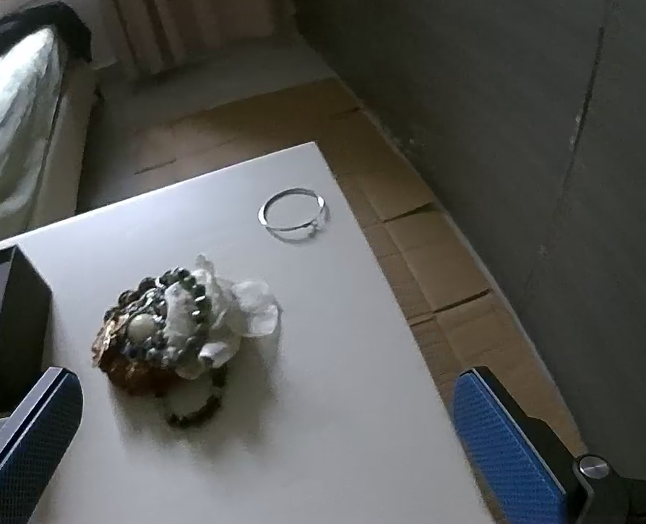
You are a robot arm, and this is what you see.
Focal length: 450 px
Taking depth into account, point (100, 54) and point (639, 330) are 175.6 centimetres apart.
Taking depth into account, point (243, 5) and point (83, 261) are 140.9 centimetres apart.
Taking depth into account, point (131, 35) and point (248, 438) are 152.2 centimetres apart.
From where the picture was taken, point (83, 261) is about 33.4 centimetres away.
